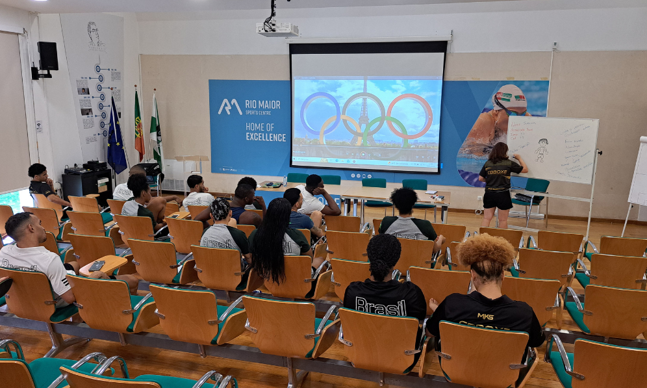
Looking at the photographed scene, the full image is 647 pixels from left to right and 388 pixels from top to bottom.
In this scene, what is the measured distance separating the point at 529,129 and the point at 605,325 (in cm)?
493

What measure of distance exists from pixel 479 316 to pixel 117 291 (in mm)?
2266

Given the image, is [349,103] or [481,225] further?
[349,103]

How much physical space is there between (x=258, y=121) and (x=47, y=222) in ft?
18.0

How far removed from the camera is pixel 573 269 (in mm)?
4239

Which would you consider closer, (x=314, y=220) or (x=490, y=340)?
(x=490, y=340)

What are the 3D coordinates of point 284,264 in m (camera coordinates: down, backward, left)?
(0.57, -3.63, 0.31)

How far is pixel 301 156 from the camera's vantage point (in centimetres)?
1008

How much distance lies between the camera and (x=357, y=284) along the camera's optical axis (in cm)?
280

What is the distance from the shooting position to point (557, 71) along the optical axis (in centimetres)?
843

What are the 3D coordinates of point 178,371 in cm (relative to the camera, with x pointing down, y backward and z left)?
(135, -341, 110)

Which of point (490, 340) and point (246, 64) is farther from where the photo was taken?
point (246, 64)

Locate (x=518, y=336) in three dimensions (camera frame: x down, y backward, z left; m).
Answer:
(0.73, -2.30, -1.00)

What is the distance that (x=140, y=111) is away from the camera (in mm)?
10522

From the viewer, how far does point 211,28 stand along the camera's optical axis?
997 cm

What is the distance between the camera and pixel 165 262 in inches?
152

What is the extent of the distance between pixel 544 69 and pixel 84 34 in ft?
29.4

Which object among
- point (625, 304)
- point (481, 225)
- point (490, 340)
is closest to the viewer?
point (490, 340)

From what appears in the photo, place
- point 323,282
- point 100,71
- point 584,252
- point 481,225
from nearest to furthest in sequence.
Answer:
point 323,282 < point 584,252 < point 481,225 < point 100,71

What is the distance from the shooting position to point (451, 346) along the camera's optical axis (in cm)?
250

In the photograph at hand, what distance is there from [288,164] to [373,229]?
470 centimetres

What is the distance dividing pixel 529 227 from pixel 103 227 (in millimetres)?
7061

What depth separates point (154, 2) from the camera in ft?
21.9
